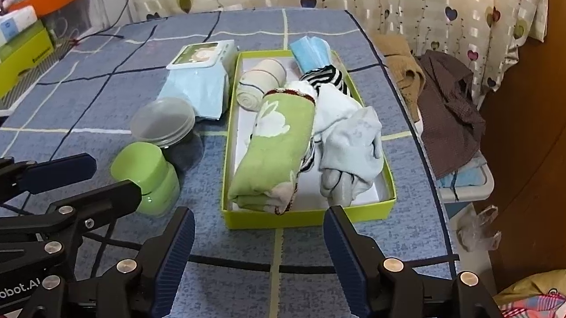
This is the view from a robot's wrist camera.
Report the point-to-point distance between the lid at column 165, row 121 and the orange bin at column 49, row 1. [cm] Tell me briefly.
Around 73.8 cm.

Tell me how wide the lid at column 165, row 121 is. [cm] Tell me briefly.
6.8 cm wide.

What depth does the camera see the orange bin at in cm? Tell me briefly.
Maybe 56.9 cm.

